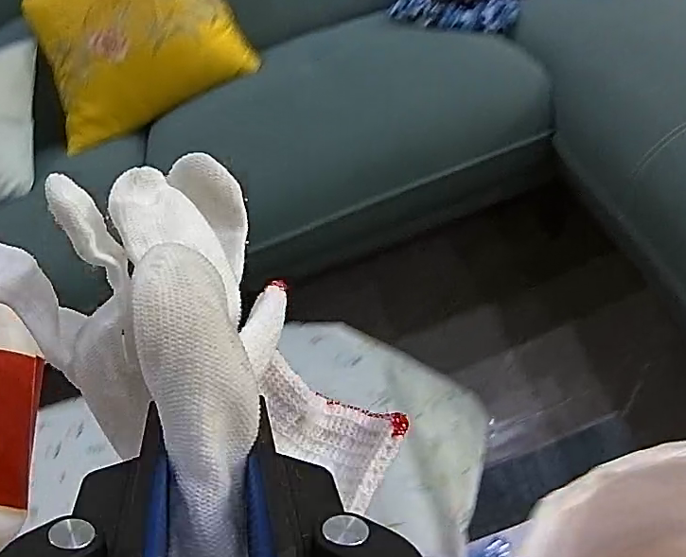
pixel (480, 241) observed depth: 119.6 cm
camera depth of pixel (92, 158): 106.6 cm
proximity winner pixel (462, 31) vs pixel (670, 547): Pixel (670, 547)
